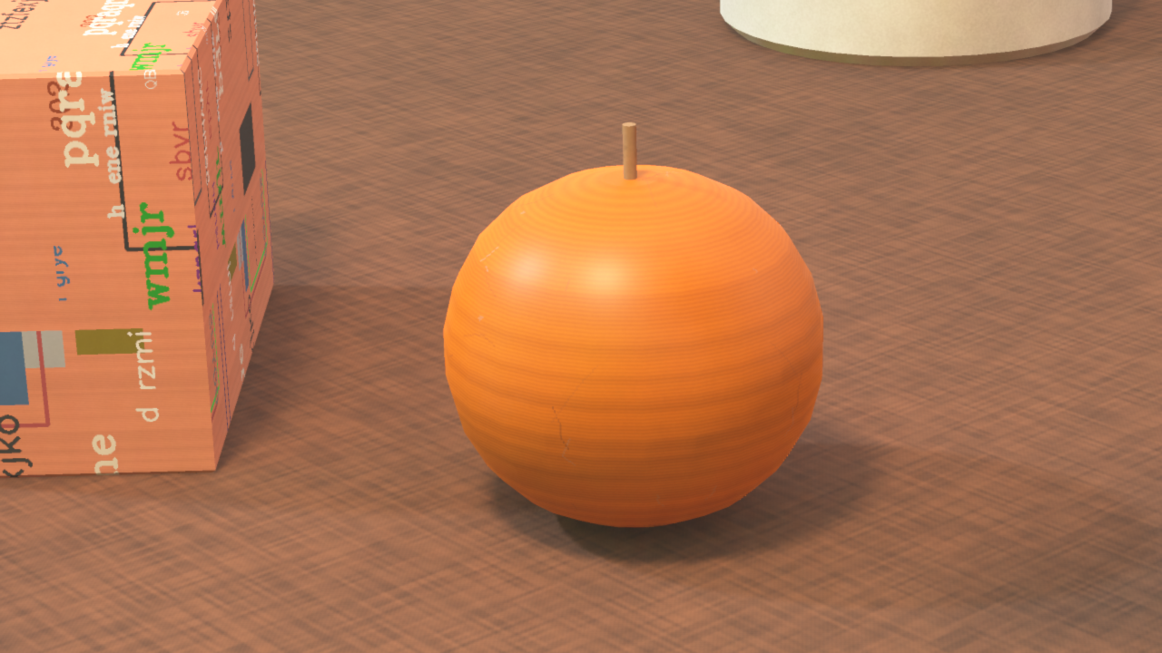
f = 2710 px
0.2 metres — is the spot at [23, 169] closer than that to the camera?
no
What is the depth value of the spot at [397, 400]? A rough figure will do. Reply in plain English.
The spot at [397, 400] appears at a camera distance of 0.57 metres.
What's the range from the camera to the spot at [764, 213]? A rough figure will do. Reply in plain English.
The spot at [764, 213] has a depth from the camera of 0.50 metres.
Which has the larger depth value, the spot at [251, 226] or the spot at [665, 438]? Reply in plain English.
Out of the spot at [251, 226] and the spot at [665, 438], the one further from the camera is the spot at [251, 226].
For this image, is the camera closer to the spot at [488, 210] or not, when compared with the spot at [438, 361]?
no
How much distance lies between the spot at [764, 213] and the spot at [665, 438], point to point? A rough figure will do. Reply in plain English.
The distance separating the spot at [764, 213] and the spot at [665, 438] is roughly 0.05 metres.
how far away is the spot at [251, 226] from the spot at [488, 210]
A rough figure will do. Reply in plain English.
The Euclidean distance from the spot at [488, 210] to the spot at [251, 226] measures 0.10 metres.
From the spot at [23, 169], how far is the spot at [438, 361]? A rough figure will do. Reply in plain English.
Measured in 3D, the distance from the spot at [23, 169] to the spot at [438, 361] is 0.11 metres.
